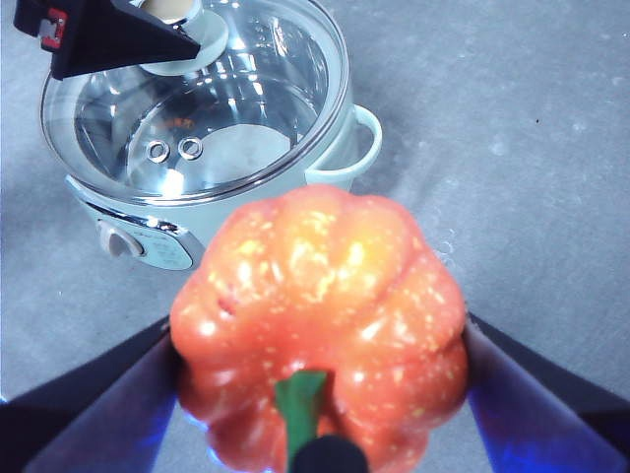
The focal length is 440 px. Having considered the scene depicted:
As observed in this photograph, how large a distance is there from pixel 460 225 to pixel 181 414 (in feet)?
1.301

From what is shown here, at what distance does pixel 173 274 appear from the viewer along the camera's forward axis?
0.421 meters

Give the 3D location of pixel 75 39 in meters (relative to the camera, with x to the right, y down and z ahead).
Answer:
(-0.151, -0.119, 0.271)

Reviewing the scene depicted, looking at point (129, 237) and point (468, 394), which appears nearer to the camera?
point (468, 394)

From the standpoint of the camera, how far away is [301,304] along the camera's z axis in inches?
3.68

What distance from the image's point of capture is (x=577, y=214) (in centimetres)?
41.8

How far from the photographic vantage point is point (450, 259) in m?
0.407

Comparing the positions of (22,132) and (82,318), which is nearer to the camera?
(82,318)

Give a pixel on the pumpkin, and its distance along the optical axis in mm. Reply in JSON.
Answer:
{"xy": [325, 296], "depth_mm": 93}

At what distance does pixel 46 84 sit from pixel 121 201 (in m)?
0.134

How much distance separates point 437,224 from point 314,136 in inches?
6.70

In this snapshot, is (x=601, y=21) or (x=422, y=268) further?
(x=601, y=21)

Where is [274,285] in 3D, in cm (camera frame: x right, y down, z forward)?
(-1.0, 1.1, 9.4)

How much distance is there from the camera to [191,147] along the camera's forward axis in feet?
0.999

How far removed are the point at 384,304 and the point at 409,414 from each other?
0.116 ft

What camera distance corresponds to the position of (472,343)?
103mm

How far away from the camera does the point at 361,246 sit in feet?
0.321

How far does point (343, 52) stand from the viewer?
0.346 meters
